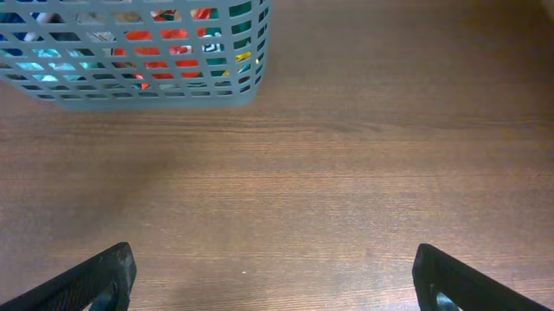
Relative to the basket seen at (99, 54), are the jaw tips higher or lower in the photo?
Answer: In the photo, the jaw tips appear lower than the basket seen at (99, 54).
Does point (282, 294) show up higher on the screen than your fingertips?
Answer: No.
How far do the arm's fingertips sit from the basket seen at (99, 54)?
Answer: My estimate: 313 mm.
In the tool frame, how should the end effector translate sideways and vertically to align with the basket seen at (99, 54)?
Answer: Move the gripper 190 mm left and 44 mm up.
